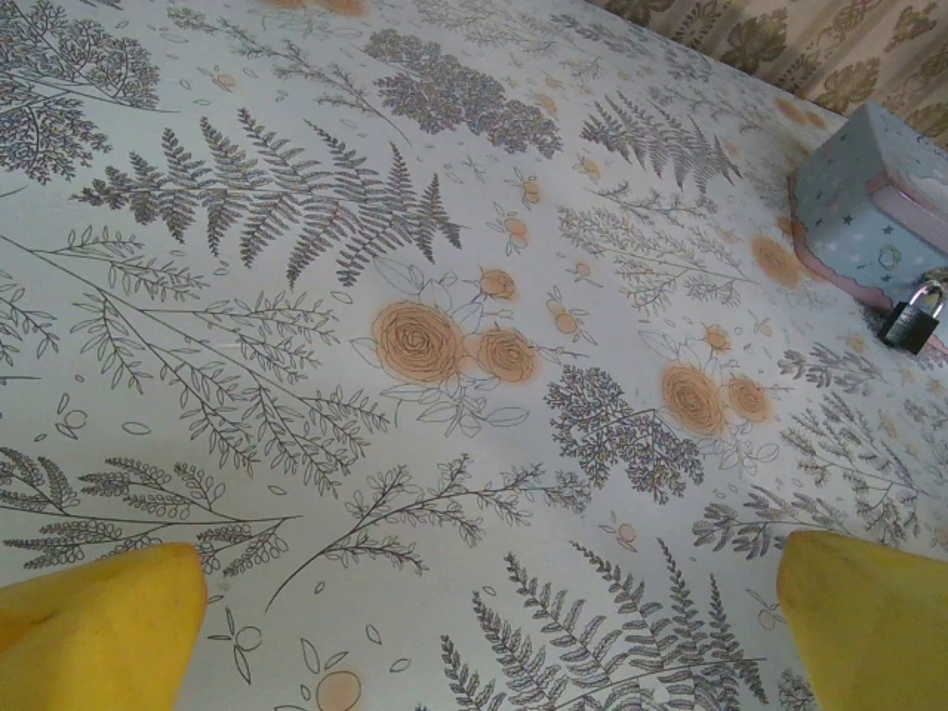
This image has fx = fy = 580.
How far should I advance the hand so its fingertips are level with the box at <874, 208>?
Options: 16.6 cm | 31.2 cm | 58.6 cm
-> 31.2 cm
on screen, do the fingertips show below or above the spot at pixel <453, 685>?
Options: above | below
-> above
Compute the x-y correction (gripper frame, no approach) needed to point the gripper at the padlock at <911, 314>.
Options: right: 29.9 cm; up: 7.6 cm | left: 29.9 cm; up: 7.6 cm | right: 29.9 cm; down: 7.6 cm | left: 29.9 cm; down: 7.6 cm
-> right: 29.9 cm; down: 7.6 cm
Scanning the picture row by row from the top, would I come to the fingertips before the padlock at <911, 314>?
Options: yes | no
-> no
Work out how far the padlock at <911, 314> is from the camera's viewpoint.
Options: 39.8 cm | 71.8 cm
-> 39.8 cm
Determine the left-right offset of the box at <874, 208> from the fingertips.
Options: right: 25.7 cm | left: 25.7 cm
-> right: 25.7 cm
